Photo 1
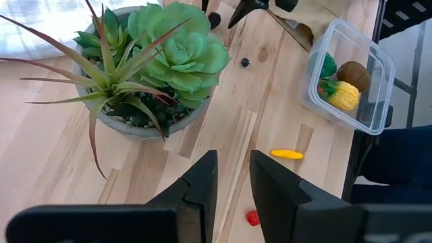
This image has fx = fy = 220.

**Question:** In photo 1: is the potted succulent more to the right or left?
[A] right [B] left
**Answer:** B

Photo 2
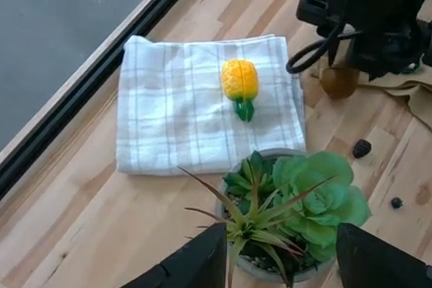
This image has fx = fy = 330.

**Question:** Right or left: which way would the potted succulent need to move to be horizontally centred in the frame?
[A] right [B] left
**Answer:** B

